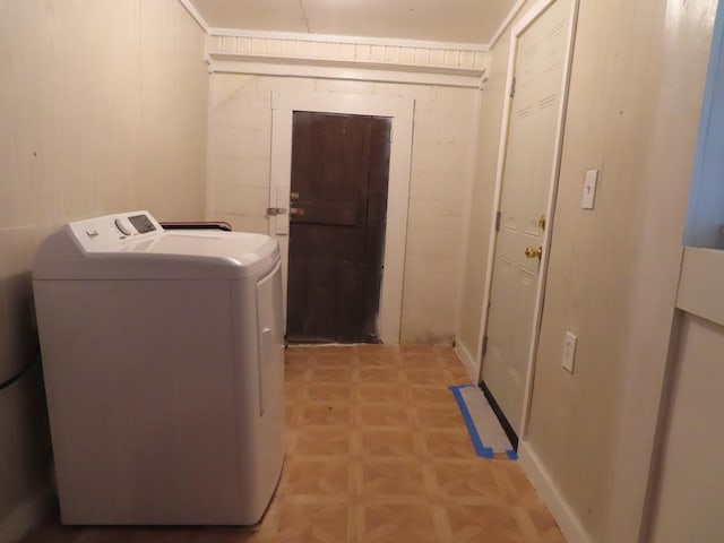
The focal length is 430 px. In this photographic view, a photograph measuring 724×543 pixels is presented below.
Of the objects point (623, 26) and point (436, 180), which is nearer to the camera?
point (623, 26)

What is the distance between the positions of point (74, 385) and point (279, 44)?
2.47 meters

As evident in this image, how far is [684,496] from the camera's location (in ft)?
2.81

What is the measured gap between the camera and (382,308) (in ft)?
10.5

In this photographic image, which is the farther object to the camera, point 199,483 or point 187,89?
point 187,89

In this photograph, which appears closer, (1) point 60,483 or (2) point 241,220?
(1) point 60,483

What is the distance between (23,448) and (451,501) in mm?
1441

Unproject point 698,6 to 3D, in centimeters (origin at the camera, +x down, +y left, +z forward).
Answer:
(-50, -64, 82)

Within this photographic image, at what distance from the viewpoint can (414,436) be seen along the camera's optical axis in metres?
2.03

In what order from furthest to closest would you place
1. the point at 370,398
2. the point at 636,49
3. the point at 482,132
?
the point at 482,132 → the point at 370,398 → the point at 636,49

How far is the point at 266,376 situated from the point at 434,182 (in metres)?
2.12

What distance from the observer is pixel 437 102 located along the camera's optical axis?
302cm

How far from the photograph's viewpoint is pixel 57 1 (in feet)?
4.54

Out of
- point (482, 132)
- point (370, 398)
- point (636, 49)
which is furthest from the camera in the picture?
point (482, 132)

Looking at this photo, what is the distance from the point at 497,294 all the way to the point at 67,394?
6.52 ft

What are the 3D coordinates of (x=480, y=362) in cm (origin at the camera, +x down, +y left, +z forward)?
(54, -71, 259)

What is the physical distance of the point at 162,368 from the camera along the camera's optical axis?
4.24 feet

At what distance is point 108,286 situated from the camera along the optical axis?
1254 millimetres

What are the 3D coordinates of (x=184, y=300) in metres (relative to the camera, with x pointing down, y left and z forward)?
(0.08, 0.51, 1.26)

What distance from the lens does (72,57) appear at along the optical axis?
1.48 metres

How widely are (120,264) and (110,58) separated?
98 cm

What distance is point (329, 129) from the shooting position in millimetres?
2984

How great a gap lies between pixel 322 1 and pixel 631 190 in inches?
77.3
